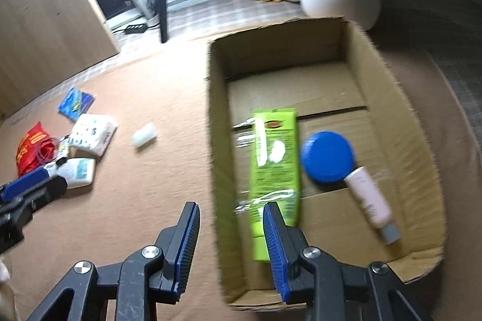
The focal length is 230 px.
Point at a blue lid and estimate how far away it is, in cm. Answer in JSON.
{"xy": [327, 155], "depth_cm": 19.8}
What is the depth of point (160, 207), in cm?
23.7
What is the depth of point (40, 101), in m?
0.450
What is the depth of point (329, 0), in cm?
22.5
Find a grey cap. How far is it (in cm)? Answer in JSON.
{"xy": [390, 233], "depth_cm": 15.0}
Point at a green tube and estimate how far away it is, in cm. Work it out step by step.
Pixel: (273, 170)
Edge pixels: (249, 184), (298, 185)
Size in pixels = √((298 - 249)² + (185 - 184)²) = 49 px
Physical size ≈ 4.3 cm
Depth = focal length · physical size / size in pixels = 230 · 4.3 / 49 = 20.2 cm
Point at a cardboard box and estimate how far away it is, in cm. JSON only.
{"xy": [323, 69], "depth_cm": 25.5}
